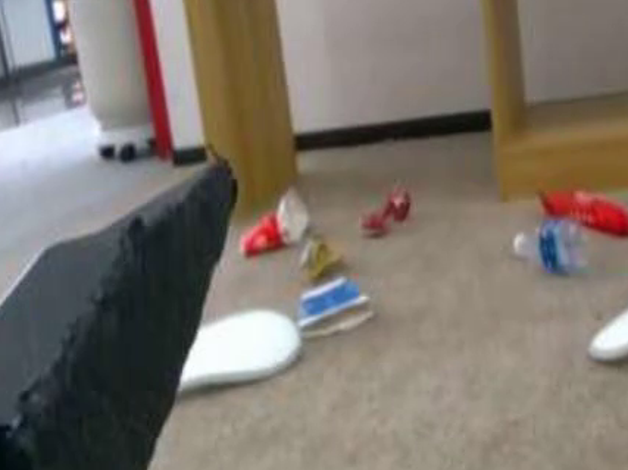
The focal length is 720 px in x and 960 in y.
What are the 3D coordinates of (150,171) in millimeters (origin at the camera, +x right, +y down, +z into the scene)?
(-533, -165, 2539)

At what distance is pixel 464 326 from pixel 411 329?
3.11 inches

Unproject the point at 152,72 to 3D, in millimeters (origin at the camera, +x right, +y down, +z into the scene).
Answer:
(-548, -428, 2615)

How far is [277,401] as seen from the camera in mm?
952

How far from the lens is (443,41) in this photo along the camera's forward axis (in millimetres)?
2046

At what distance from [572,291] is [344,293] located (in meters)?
0.354

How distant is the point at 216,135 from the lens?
1.703m

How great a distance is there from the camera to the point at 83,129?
12.819 ft

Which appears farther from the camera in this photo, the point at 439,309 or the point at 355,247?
the point at 355,247

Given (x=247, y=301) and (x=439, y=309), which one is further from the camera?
(x=247, y=301)

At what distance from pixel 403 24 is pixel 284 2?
0.390 m

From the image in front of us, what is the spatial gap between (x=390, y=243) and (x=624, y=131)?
1.626ft

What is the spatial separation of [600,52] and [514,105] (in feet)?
1.643

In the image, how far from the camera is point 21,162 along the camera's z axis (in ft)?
10.836

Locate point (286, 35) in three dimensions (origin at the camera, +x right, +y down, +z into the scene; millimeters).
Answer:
(-82, -468, 2259)

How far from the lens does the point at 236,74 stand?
1.780 m

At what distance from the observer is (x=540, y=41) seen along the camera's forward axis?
192.6cm

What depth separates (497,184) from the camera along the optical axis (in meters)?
1.536

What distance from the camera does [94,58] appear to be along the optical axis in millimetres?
2738

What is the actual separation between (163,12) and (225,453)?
174.0 cm
